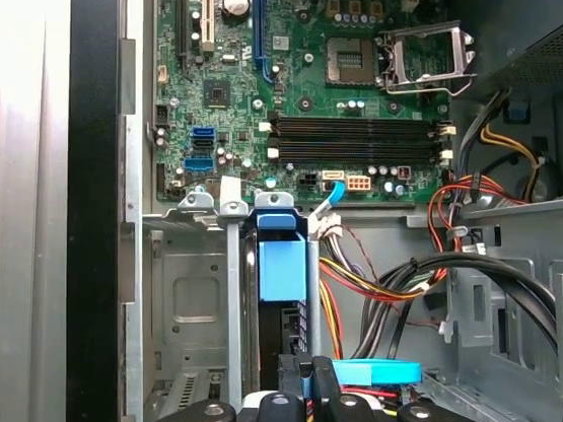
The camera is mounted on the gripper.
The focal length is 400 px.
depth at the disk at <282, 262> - 176 mm
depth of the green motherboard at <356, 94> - 335 mm
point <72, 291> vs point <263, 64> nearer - point <72, 291>
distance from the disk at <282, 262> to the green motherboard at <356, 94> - 207 mm
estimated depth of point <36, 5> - 325 mm
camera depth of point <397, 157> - 330 mm
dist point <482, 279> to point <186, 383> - 227 mm
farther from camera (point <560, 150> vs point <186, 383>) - point <560, 150>
